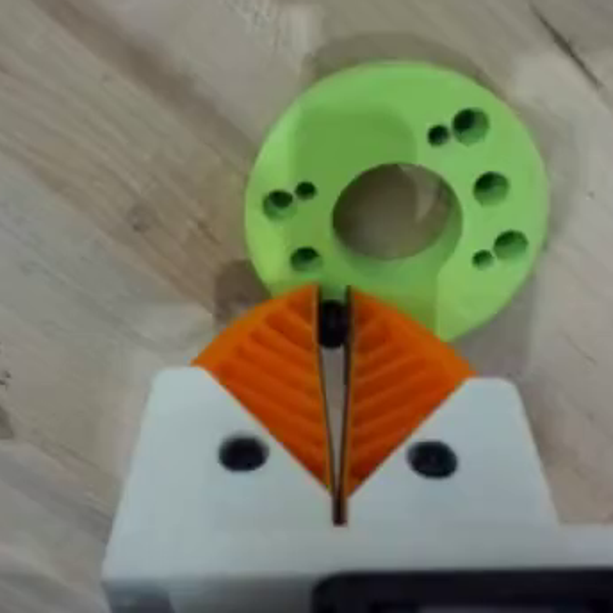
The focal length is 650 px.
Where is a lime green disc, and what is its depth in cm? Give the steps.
Position in the image: (392, 113)
Edge pixels: (259, 155), (544, 230)
Size in pixels = √((544 - 259)² + (230 - 155)²) = 295 px
Real size ≈ 8.5 cm
Distance from the camera = focal length × real size / size in pixels = 650 × 8.5 / 295 = 18.7 cm
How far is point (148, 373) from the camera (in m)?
0.23
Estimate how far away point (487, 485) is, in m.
0.13
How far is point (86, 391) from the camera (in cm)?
23.8
